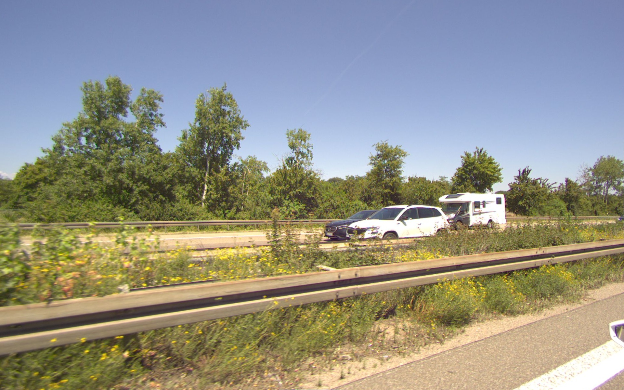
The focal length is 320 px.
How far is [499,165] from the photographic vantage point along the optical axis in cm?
4112

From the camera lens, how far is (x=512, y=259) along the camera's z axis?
5.15 metres

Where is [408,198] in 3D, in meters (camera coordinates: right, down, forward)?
(10.65, 0.07, 36.38)

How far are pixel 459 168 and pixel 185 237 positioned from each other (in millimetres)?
37306

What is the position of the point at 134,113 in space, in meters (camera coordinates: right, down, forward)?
(-13.91, -6.26, 24.76)

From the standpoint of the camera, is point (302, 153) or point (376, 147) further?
point (376, 147)

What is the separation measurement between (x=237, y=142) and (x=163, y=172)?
19.3 ft

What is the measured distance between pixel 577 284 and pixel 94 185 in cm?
2540

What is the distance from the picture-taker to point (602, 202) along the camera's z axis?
208ft

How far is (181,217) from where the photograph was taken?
909 inches

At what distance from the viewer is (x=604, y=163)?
60.5 metres

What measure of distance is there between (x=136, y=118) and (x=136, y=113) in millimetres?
376

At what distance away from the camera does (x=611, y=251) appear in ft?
24.3

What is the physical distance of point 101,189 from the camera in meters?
21.1

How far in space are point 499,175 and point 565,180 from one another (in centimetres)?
2232

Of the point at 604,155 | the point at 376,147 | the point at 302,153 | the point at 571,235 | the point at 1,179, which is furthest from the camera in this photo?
the point at 604,155

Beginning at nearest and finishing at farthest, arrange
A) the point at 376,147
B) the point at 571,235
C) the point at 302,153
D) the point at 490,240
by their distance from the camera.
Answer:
the point at 490,240, the point at 571,235, the point at 302,153, the point at 376,147

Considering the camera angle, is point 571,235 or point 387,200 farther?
point 387,200

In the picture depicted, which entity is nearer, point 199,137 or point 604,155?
point 199,137

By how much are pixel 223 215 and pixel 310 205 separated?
25.9 feet

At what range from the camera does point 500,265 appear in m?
4.90

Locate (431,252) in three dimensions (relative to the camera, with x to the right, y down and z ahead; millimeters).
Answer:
(1719, 771, 4702)

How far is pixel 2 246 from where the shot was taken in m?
2.46
